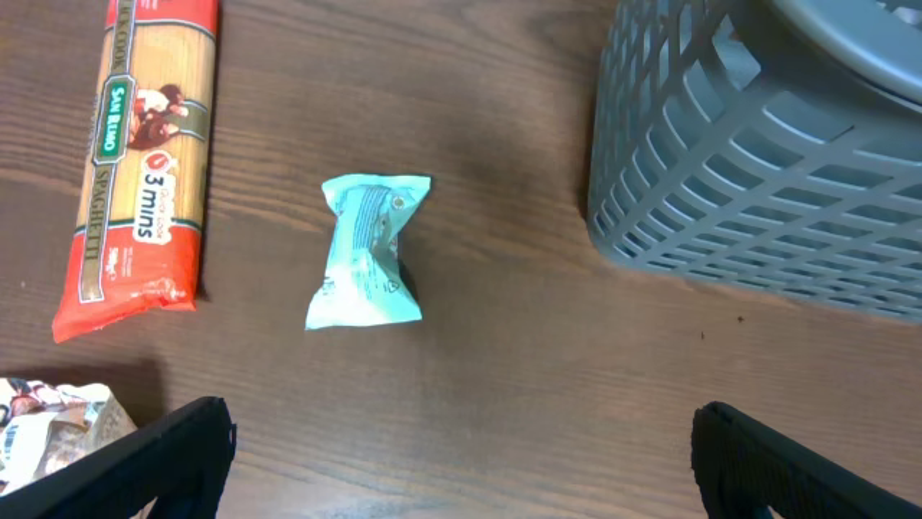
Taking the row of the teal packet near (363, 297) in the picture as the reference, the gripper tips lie below it.
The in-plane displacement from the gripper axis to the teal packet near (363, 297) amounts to 69 mm left and 93 mm down.
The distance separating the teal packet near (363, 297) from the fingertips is 237 mm.
